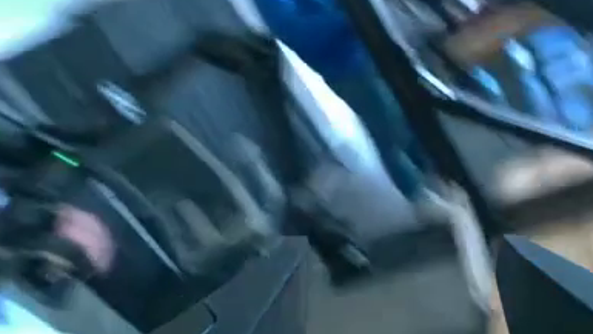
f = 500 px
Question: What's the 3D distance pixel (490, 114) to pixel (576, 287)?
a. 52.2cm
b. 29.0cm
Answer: a.

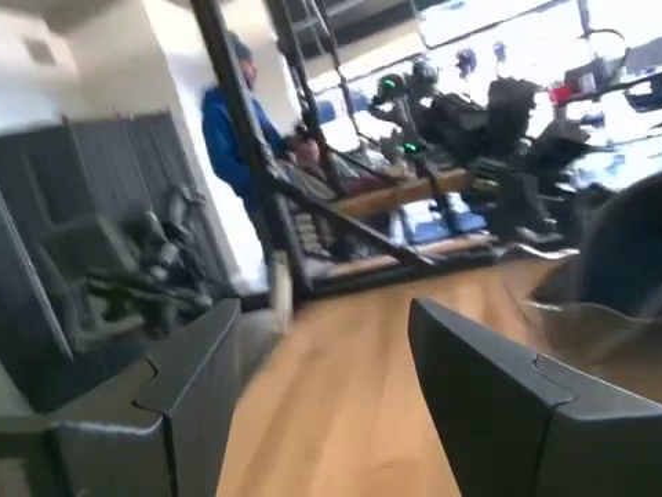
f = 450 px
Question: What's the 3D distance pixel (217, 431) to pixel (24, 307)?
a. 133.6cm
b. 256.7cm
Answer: b.

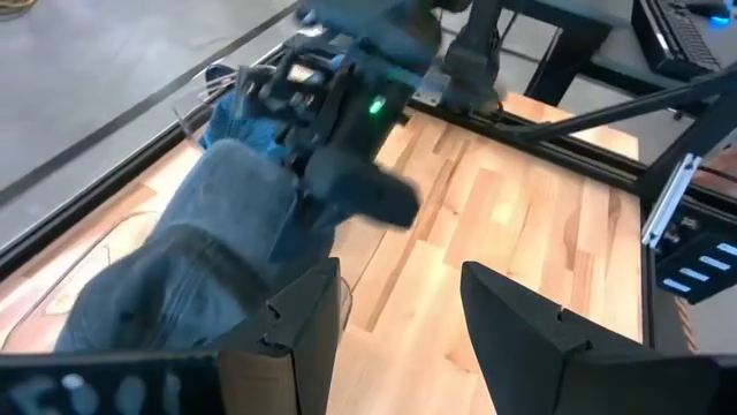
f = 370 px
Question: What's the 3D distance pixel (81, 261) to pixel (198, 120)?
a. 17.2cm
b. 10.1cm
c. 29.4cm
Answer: c.

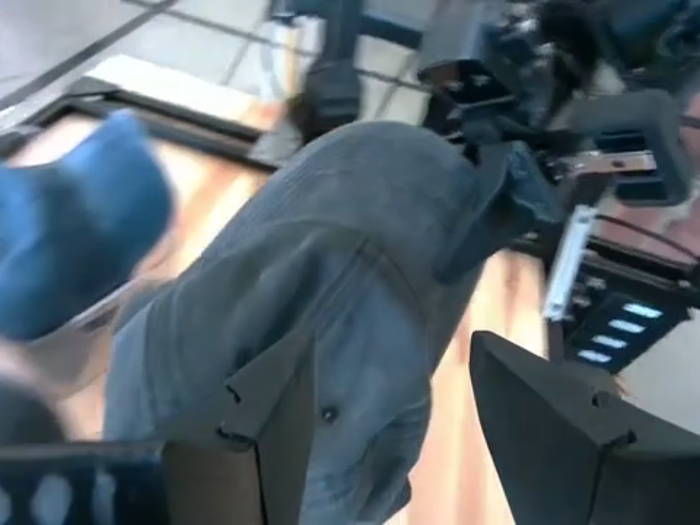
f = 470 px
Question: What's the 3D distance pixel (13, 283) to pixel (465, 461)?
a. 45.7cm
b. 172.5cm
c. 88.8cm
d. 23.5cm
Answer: a.

